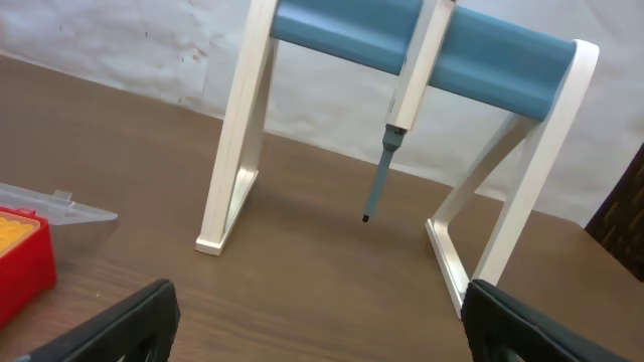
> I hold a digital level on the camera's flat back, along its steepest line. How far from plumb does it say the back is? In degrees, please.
Approx. 29°.
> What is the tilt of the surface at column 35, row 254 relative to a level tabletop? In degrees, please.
Approx. 90°.
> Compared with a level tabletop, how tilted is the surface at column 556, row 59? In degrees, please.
Approx. 82°.
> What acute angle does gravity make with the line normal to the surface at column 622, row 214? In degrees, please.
Approx. 88°.
